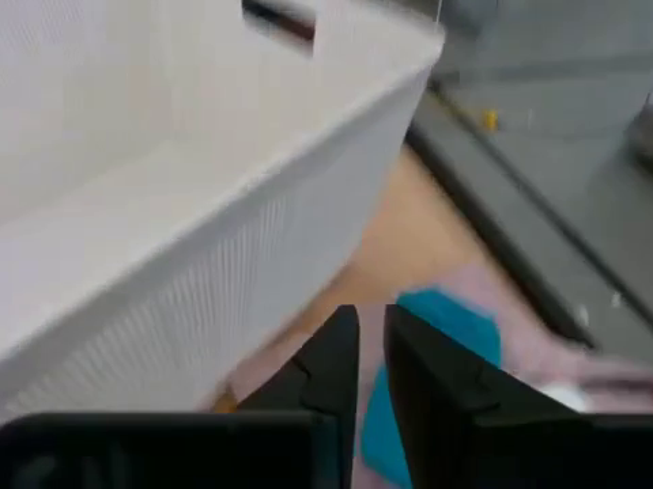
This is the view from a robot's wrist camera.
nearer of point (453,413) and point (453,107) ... point (453,413)
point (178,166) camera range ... 48 cm
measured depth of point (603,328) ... 152 cm
